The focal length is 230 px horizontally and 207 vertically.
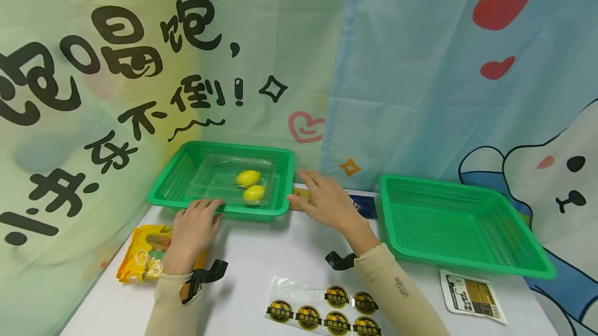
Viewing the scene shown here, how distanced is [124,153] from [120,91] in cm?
14.0

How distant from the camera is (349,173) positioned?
27.48 inches

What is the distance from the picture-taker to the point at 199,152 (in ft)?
2.39

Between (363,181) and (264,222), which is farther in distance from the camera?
(363,181)

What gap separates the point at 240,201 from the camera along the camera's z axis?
0.69 m

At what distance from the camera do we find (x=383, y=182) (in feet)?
2.10

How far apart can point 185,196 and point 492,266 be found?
2.654 feet

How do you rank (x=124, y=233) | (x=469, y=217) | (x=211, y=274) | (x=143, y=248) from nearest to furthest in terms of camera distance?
(x=211, y=274)
(x=143, y=248)
(x=124, y=233)
(x=469, y=217)

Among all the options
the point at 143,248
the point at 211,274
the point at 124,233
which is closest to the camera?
the point at 211,274

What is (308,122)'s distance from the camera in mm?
629

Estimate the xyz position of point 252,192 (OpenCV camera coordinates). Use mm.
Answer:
(-104, 72, 631)

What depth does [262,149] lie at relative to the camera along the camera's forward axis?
723 millimetres

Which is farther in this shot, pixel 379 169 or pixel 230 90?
pixel 379 169

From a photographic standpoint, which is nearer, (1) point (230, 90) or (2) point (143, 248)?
(2) point (143, 248)

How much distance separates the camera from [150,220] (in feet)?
2.00

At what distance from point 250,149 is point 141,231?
36.9 cm

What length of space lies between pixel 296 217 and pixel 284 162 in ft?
0.61

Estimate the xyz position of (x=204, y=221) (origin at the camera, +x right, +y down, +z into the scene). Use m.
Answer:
(-0.169, 0.115, 0.448)

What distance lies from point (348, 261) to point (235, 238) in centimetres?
29.0

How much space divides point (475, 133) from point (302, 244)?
0.52 m

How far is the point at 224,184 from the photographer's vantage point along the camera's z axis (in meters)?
0.69

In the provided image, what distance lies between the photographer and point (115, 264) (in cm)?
52.6

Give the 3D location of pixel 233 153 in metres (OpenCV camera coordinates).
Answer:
(-0.179, -0.049, 0.712)
